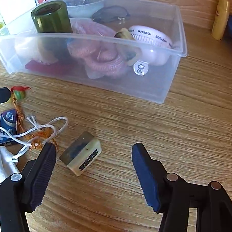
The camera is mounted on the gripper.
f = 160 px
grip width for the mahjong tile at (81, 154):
0.034 meters
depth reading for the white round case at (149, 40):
0.156 meters
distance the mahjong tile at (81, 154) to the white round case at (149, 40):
0.137 meters
